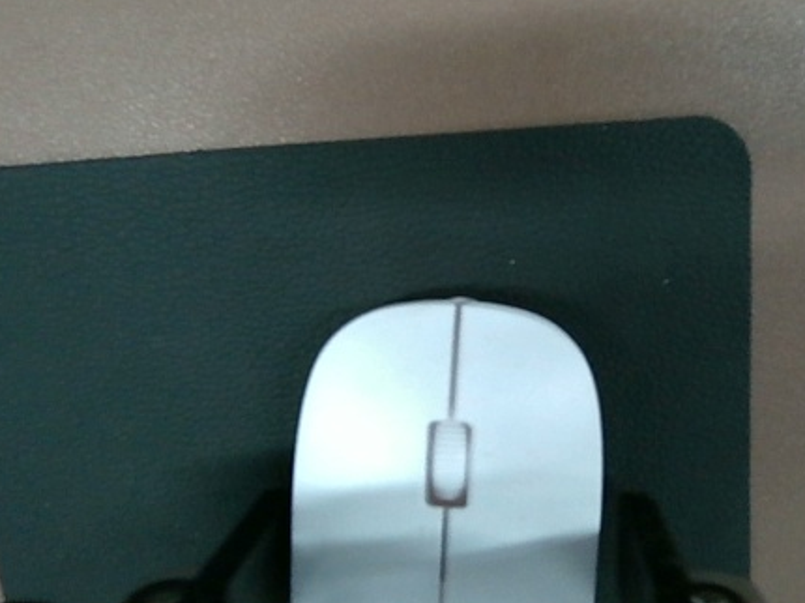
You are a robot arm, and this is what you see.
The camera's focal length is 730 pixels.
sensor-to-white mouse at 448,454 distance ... 5.2 inches
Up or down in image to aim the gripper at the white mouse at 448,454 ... Up
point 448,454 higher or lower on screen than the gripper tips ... Higher
